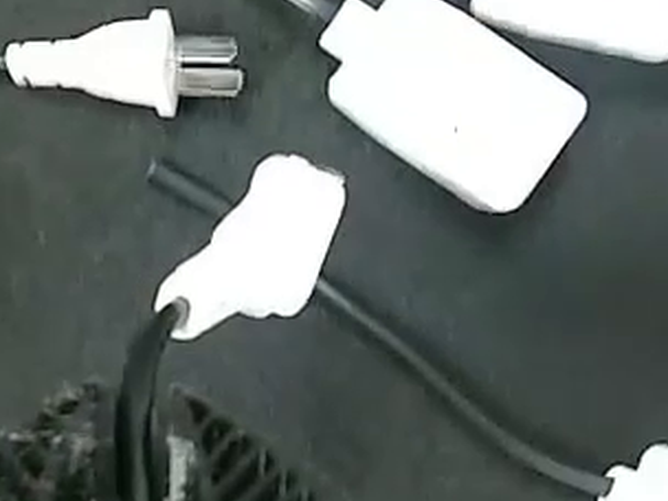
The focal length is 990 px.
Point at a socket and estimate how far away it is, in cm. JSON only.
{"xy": [455, 93], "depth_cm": 21.9}
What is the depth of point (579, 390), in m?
0.243
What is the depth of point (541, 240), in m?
0.239
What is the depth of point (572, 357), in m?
0.242
